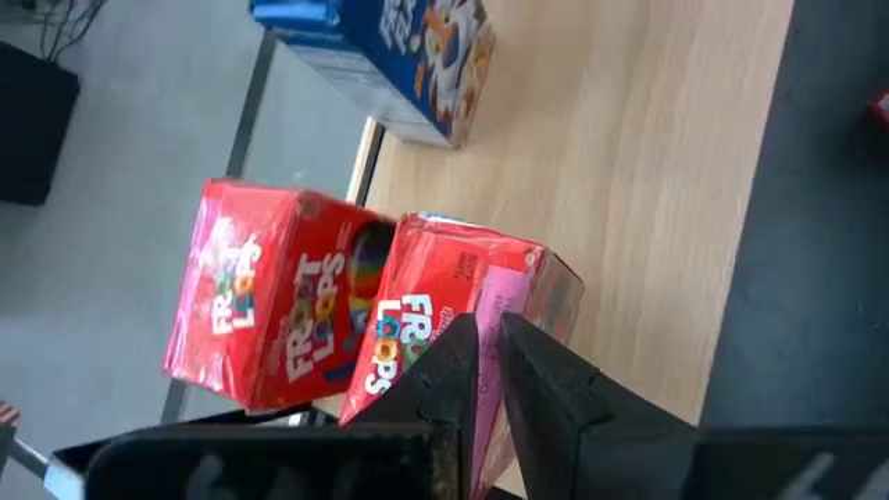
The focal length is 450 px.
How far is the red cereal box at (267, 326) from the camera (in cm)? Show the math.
True size ≈ 6.9 cm
Endpoints: (245, 408), (304, 191)
Size in pixels = sqrt((304 - 245)^2 + (408 - 191)^2) = 225 px
Depth = focal length * true size / size in pixels = 450 * 6.9 / 225 = 13.8 cm
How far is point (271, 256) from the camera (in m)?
0.14
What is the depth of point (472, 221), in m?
0.25
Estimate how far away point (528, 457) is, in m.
0.08
